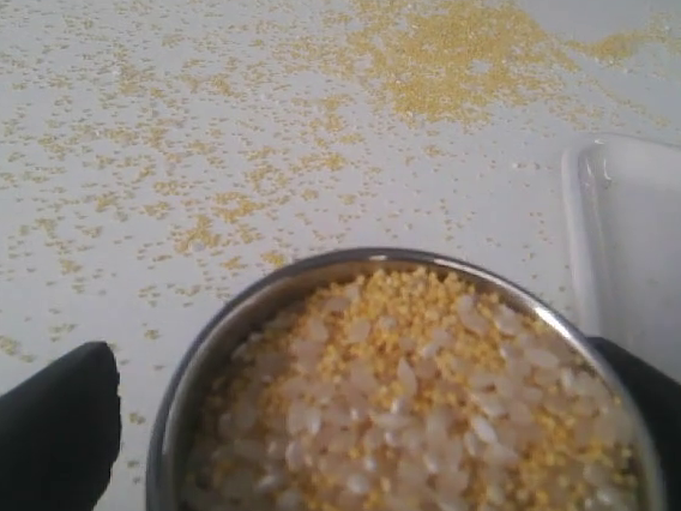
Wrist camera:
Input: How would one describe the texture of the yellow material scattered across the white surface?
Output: Fine and granular
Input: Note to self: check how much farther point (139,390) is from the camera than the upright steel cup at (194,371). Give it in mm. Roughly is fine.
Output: 75mm
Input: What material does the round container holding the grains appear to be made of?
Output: Shiny metal
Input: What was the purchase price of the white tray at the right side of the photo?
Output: It cannot be determined from the photo.
